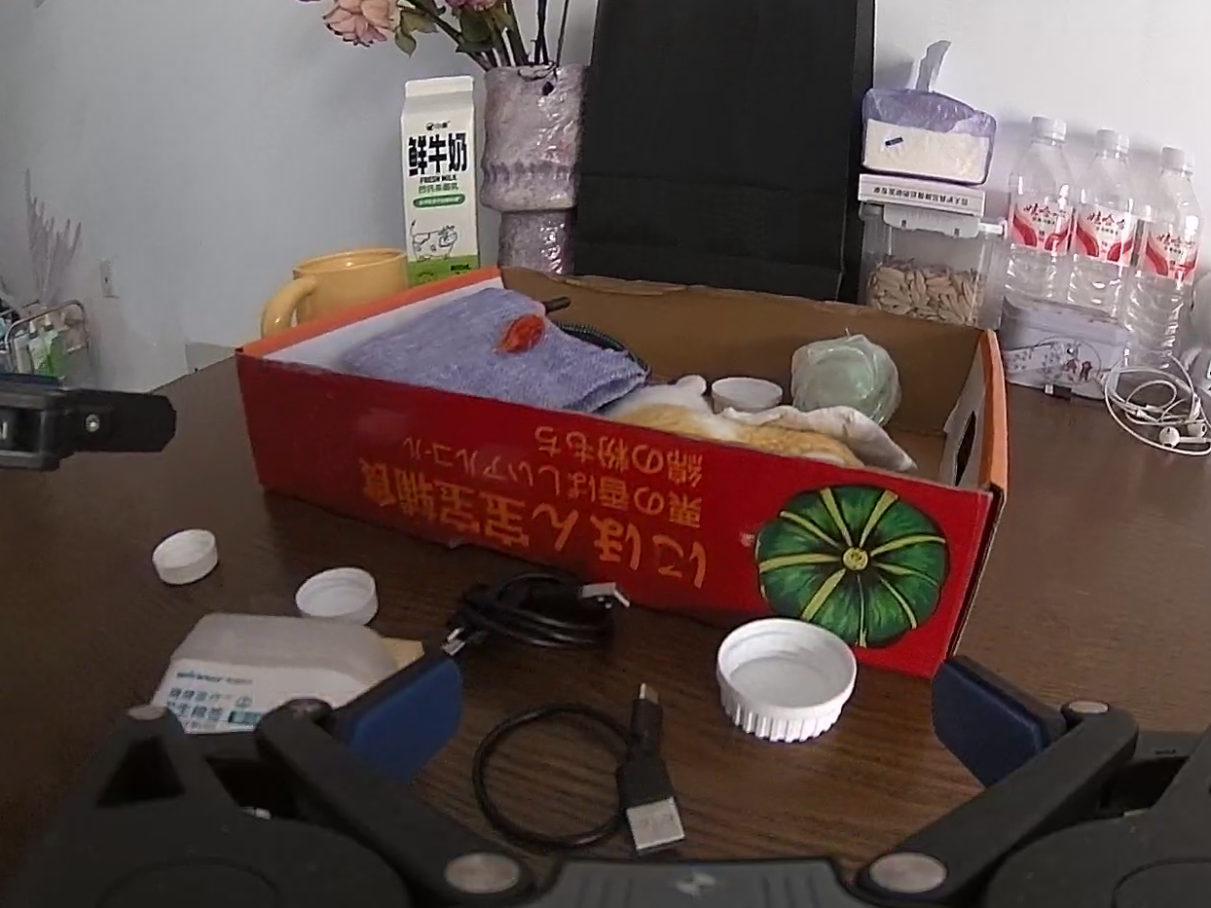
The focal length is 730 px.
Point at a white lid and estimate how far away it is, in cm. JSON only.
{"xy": [343, 594], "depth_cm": 23.6}
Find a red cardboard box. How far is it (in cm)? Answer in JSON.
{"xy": [721, 532], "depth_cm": 22.8}
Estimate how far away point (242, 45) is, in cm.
83.5
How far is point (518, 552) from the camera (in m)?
0.267
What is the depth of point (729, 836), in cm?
17.1
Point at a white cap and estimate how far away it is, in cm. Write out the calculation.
Position in the image: (786, 677)
Edges: (718, 664), (848, 696)
Span in pixels = √((848 - 718)² + (696 - 664)²) = 134 px
Physical span ≈ 4.0 cm
Distance from the camera = focal length × physical span / span in pixels = 730 × 4.0 / 134 = 21.8 cm
